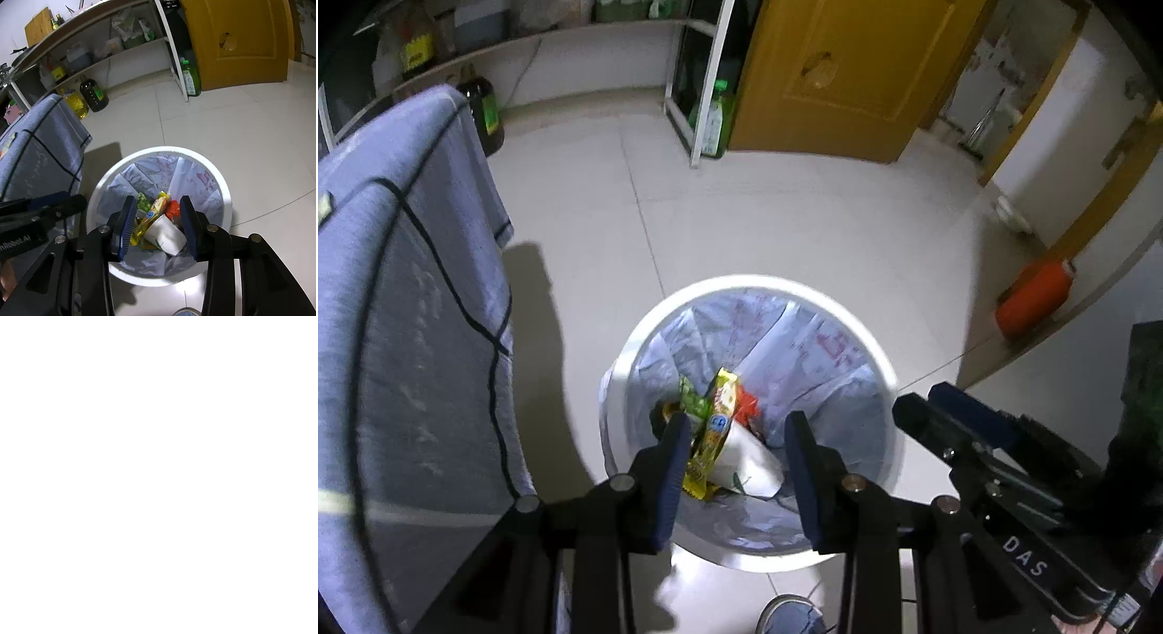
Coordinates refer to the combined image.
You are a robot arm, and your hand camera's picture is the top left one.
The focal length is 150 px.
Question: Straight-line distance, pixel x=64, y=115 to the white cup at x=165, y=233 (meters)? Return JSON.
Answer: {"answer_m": 0.405}

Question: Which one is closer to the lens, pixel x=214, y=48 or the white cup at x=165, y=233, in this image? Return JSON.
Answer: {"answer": "white cup at x=165, y=233"}

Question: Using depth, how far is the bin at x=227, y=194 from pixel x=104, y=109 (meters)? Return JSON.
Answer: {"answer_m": 1.155}

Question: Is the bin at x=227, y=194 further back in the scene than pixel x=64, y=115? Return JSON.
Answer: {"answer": false}

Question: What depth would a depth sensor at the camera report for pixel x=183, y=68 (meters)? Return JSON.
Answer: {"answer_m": 0.742}

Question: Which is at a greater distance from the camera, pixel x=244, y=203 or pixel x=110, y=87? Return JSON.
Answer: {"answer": "pixel x=110, y=87"}

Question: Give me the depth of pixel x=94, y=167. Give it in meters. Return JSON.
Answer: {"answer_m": 0.714}

